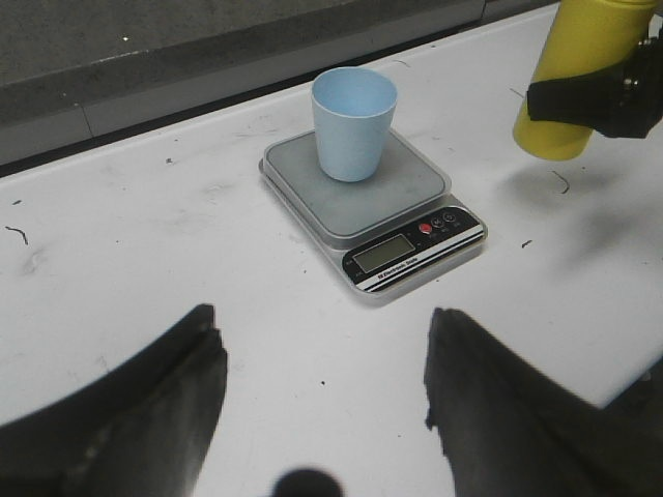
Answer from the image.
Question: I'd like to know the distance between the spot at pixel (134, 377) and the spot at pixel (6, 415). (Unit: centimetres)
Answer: 35.1 centimetres.

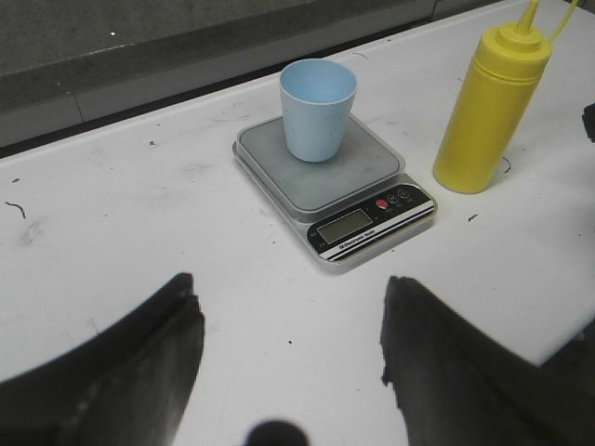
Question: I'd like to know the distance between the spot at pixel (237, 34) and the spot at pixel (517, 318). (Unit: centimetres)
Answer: 44.4 centimetres.

